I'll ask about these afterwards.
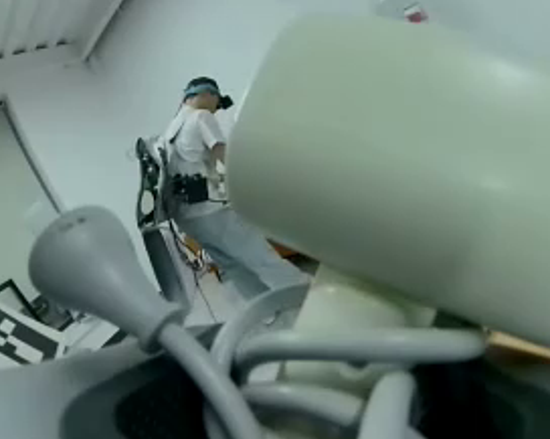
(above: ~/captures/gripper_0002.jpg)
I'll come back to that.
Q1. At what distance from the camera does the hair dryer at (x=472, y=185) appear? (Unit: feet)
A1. 0.2

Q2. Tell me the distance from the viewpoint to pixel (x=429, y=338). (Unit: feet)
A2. 0.2

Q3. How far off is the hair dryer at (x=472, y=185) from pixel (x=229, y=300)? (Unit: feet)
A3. 8.0

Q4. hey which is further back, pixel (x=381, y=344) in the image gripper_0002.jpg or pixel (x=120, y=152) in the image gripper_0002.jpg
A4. pixel (x=120, y=152) in the image gripper_0002.jpg

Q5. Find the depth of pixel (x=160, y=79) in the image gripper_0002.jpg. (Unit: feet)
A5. 8.3

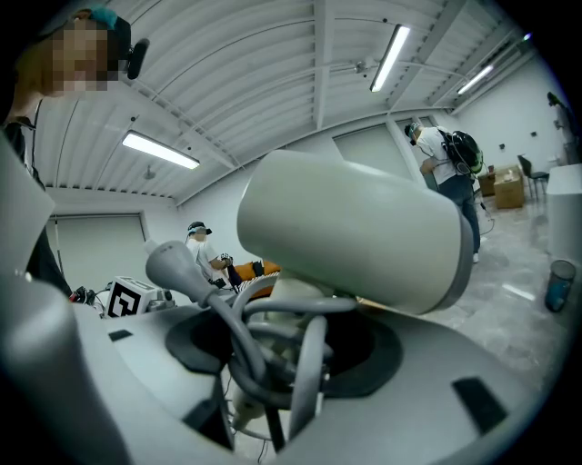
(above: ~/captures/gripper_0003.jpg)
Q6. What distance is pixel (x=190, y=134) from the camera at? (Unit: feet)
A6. 4.4

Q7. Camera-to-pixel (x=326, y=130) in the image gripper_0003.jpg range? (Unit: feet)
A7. 8.0

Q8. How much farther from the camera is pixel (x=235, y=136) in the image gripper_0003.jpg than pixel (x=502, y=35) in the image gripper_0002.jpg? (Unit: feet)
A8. 2.5

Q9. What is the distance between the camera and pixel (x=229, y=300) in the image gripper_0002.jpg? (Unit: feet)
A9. 7.8

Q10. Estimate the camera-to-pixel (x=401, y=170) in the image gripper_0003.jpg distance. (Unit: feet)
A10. 7.8

